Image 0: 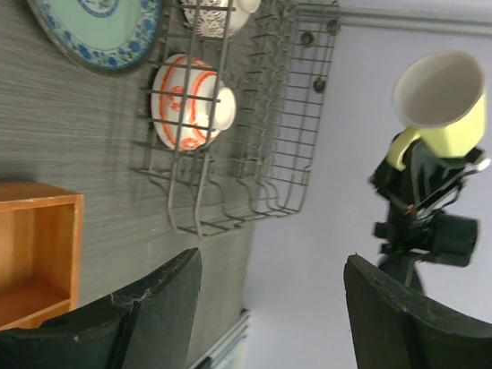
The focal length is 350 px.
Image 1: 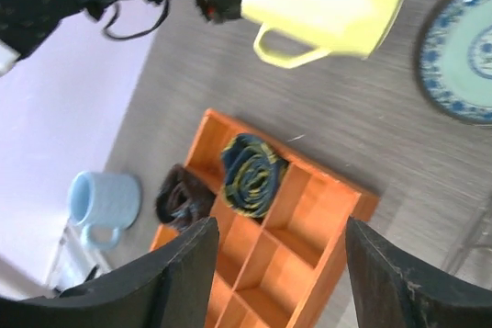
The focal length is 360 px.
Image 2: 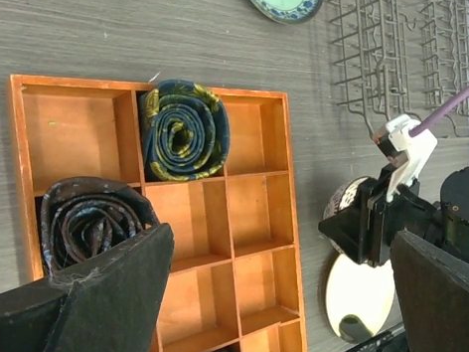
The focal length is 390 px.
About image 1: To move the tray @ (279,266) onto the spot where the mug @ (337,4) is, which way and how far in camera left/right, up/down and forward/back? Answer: 4.5 cm right; 23.0 cm up; 17.3 cm back
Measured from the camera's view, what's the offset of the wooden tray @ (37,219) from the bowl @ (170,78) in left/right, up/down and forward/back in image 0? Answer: 8.3 cm left; 15.1 cm down; 9.1 cm back
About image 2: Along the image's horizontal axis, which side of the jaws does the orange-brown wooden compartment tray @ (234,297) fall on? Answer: Left
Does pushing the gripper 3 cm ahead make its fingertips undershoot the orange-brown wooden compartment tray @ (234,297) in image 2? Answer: Yes
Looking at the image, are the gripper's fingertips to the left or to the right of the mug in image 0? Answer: Left
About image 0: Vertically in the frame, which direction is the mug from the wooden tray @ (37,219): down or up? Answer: Up
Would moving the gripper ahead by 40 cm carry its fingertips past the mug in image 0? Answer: Yes
